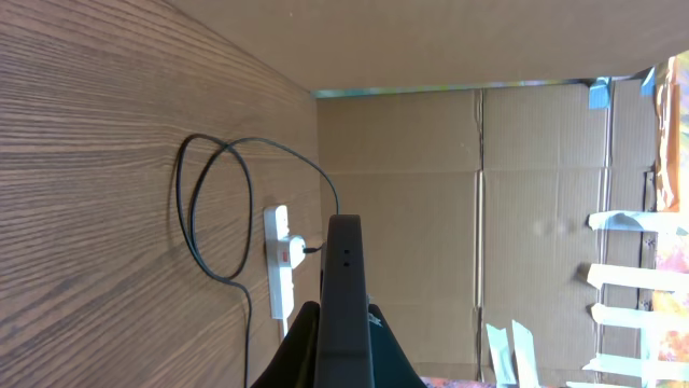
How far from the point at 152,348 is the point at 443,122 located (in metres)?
0.812

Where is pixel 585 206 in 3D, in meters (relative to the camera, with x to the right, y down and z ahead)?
(0.618, 0.030, 0.894)

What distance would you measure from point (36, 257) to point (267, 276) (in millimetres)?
403

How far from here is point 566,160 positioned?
0.887 meters

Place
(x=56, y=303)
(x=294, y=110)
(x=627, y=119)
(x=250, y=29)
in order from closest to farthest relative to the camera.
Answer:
(x=56, y=303) → (x=250, y=29) → (x=294, y=110) → (x=627, y=119)

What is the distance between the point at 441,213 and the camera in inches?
37.64

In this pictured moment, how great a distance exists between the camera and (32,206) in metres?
0.236

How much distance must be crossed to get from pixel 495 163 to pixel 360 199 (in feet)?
1.226

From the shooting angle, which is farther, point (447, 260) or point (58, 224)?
point (447, 260)

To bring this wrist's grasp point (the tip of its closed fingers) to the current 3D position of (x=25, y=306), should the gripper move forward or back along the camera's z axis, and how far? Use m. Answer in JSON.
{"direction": "forward", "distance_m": 0.135}

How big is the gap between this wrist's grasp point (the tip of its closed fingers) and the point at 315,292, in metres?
0.870

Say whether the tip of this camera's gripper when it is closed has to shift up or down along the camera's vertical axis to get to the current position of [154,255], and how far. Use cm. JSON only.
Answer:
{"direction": "down", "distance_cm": 2.8}

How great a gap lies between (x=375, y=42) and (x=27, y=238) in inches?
19.12

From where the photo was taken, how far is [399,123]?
0.945 m

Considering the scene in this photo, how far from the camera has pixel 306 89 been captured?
0.878 m

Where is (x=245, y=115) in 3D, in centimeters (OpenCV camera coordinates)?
(-15.8, -12.5, 55.4)

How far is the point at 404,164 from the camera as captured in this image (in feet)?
3.139

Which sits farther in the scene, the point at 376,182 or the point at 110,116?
the point at 376,182

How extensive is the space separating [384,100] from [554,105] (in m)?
0.428

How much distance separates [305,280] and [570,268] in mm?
697

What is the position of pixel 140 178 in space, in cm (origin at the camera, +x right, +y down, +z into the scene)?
(-19.6, -1.5, 33.2)

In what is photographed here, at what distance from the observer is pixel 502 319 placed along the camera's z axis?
0.966 metres

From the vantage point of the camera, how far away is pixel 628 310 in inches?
35.77

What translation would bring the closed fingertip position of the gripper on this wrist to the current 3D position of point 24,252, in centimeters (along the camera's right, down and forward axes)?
(-21.3, 0.5, 13.5)

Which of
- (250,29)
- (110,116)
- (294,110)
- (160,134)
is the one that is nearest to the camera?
(110,116)

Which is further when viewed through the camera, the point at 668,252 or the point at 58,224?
the point at 668,252

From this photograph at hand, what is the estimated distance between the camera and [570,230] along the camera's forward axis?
2.977 ft
